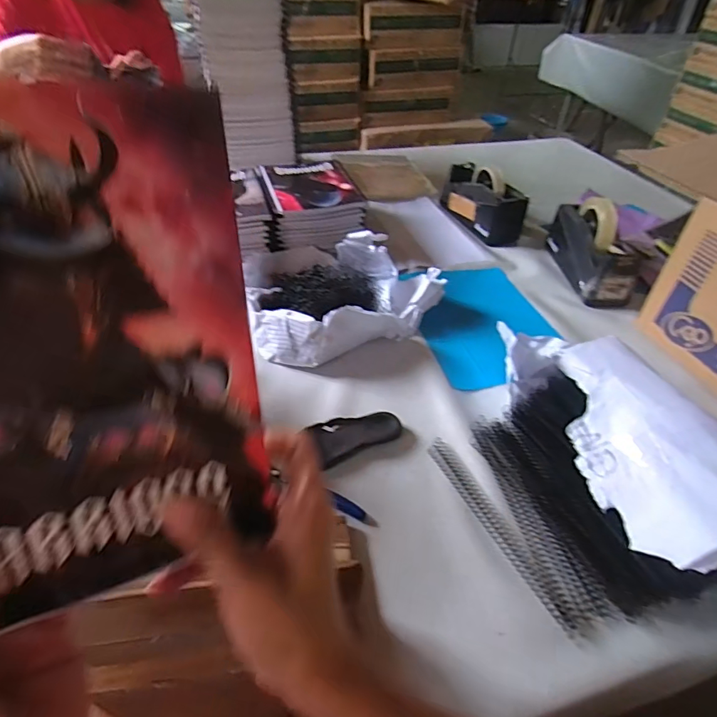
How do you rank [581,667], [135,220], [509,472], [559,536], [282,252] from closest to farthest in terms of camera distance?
1. [135,220]
2. [581,667]
3. [559,536]
4. [509,472]
5. [282,252]

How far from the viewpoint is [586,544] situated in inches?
17.44

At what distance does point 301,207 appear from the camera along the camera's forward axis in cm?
76.8

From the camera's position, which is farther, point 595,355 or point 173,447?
point 595,355

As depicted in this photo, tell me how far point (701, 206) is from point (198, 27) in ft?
2.845

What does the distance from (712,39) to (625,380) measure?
1.936 meters

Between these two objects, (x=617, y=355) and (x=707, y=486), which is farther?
(x=617, y=355)

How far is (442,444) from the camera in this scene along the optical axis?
1.784ft

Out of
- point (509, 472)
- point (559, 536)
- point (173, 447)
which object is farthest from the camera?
point (509, 472)

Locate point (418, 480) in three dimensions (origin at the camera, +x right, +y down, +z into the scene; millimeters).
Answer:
(66, 134, 508)

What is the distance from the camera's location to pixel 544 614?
40.6 cm

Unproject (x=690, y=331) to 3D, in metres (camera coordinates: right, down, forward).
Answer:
(0.457, -0.037, 0.637)

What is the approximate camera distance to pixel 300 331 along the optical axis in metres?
0.608

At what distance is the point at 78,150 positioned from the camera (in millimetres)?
156

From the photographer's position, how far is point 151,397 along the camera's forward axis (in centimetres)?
19.3

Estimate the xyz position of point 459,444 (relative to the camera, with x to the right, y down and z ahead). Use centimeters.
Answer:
(11.8, 10.0, 54.1)

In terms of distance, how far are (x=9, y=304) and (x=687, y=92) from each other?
2.289 metres

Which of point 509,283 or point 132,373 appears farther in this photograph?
point 509,283

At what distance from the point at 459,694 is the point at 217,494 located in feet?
0.925

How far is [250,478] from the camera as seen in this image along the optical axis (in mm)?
222

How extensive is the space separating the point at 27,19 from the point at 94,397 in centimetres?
130.3

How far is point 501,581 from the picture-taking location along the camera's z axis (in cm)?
42.7

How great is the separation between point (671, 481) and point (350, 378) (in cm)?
37.2
